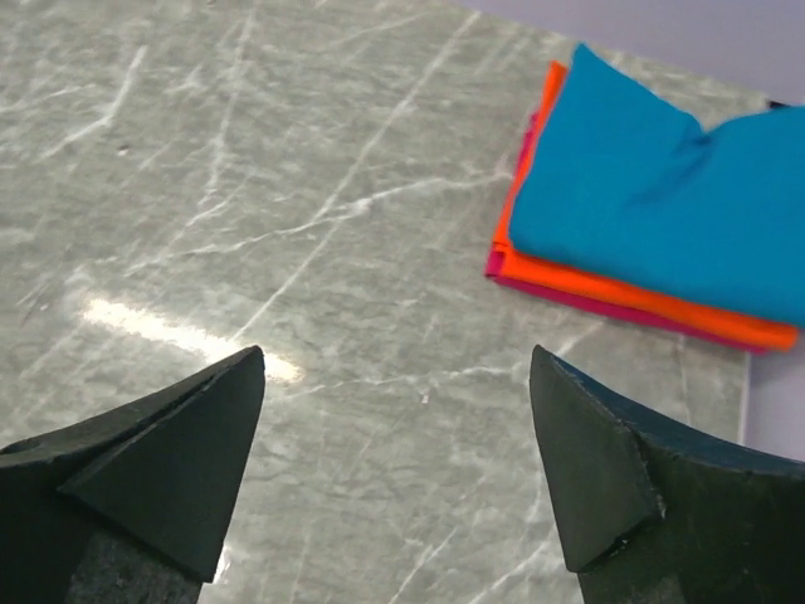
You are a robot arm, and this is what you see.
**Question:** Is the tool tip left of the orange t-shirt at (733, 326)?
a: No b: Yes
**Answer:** b: Yes

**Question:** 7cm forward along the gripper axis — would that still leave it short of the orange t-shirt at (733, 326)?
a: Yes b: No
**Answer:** a: Yes

